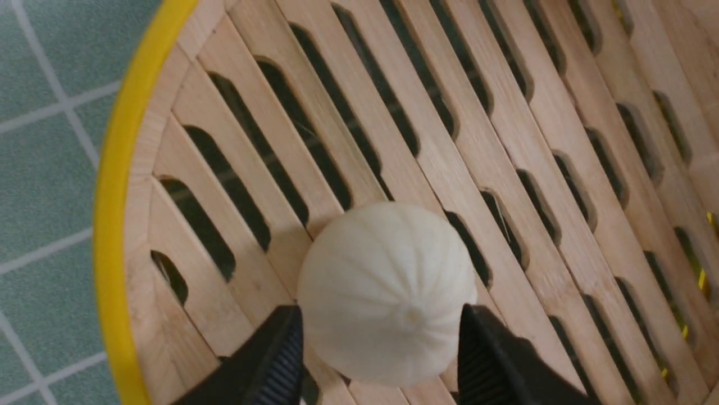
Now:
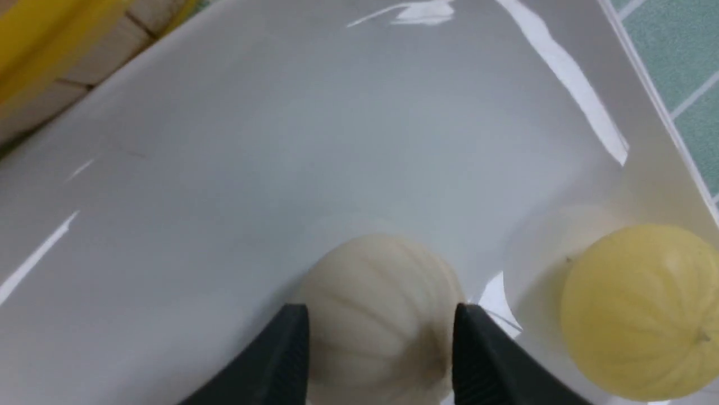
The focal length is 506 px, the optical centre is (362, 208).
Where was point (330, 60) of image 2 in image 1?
out of view
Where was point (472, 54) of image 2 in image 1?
out of view
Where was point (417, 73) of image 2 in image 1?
out of view
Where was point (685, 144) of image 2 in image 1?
out of view
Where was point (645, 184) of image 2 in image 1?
out of view
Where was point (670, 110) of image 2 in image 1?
out of view
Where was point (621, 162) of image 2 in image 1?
out of view
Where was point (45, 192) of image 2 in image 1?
out of view
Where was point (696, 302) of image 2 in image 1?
out of view
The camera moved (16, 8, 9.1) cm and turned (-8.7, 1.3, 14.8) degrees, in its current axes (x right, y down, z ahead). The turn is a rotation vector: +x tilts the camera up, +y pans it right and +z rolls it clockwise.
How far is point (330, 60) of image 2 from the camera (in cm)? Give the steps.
Same point in image 1: out of view, so can't triangulate
Depth ≈ 13.7 cm
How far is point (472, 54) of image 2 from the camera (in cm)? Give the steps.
Same point in image 1: out of view, so can't triangulate
Depth ≈ 15.6 cm
